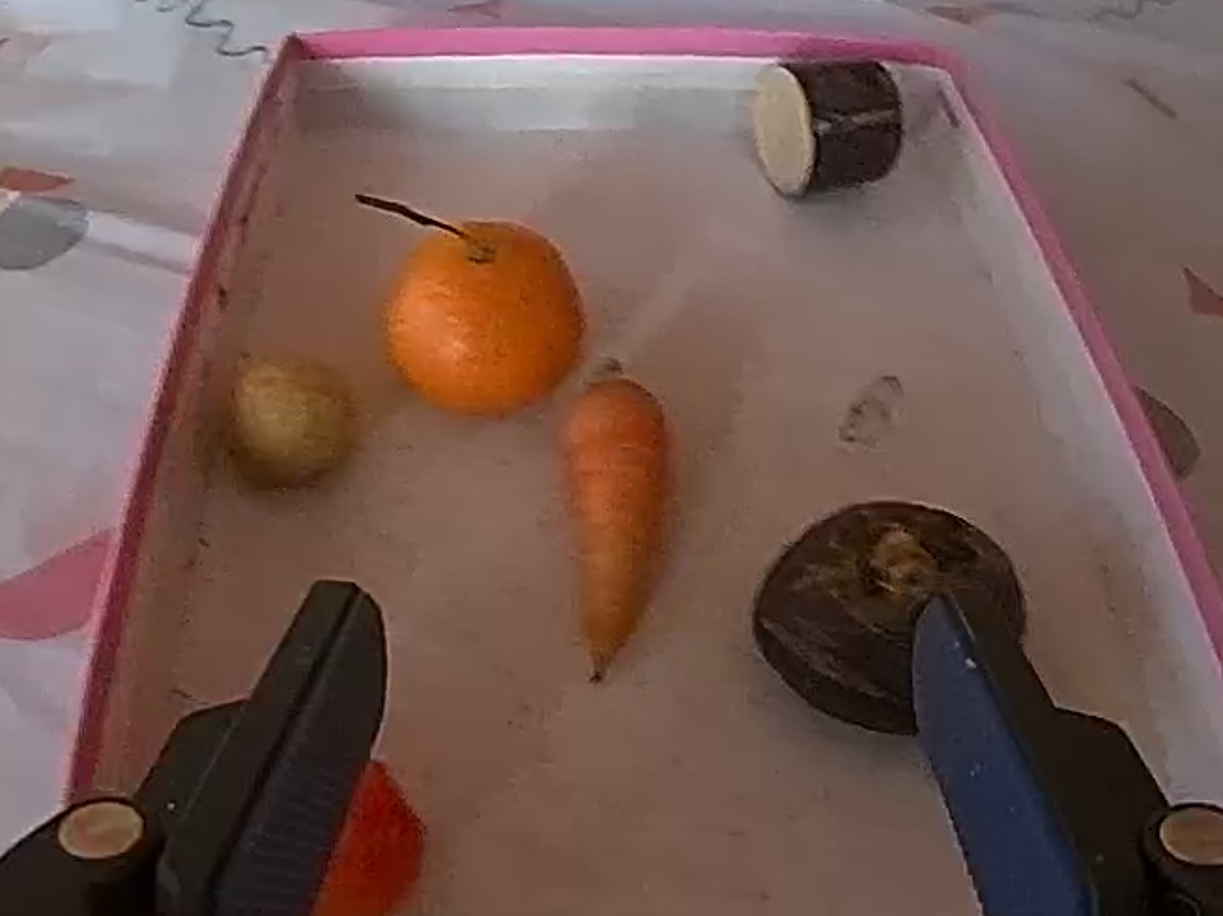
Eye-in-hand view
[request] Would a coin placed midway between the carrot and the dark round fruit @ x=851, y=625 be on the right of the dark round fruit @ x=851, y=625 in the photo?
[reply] No.
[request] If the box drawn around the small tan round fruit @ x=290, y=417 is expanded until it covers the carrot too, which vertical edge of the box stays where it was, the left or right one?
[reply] Left.
